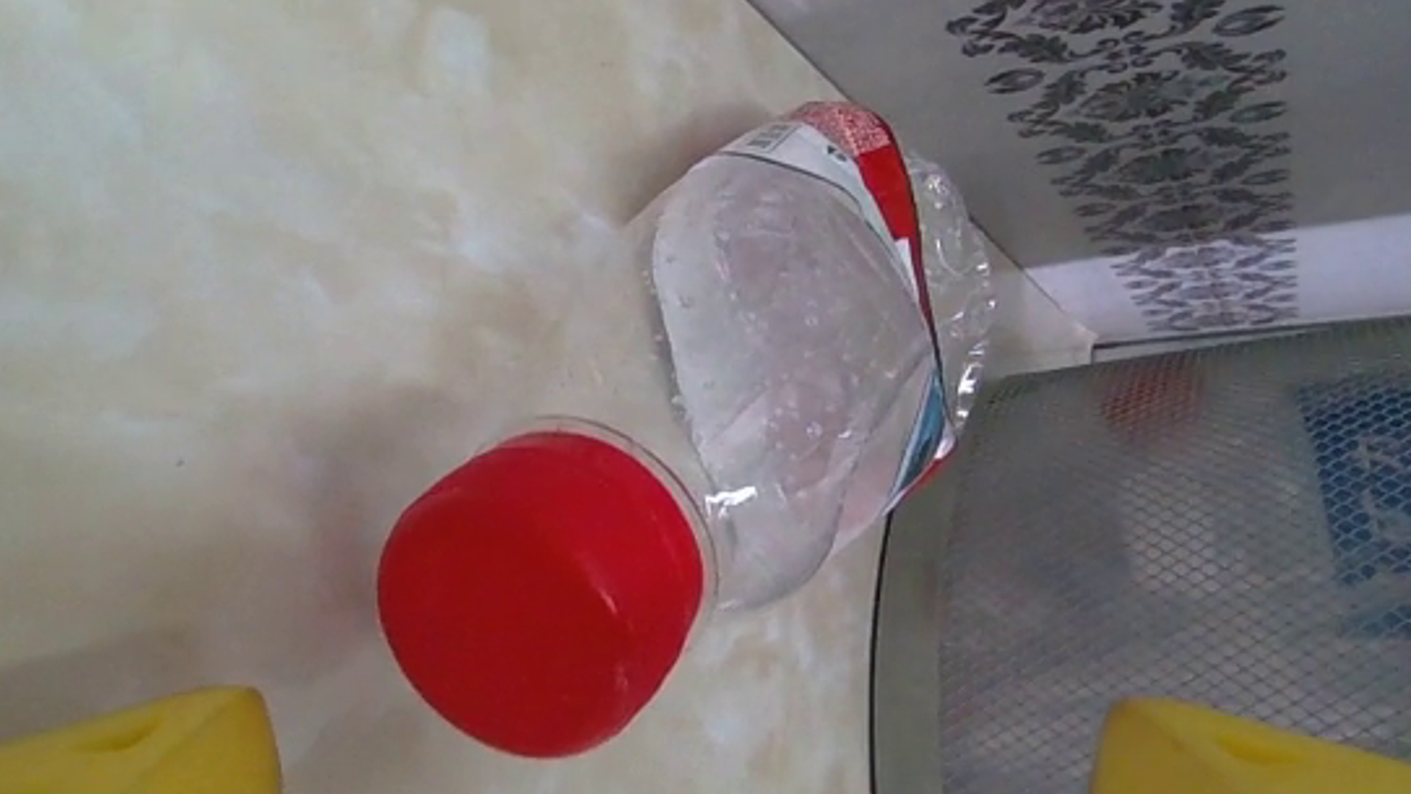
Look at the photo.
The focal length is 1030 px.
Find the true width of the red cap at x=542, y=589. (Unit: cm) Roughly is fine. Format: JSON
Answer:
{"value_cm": 3}
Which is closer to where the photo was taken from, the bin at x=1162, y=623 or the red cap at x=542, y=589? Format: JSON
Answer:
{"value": "red cap"}
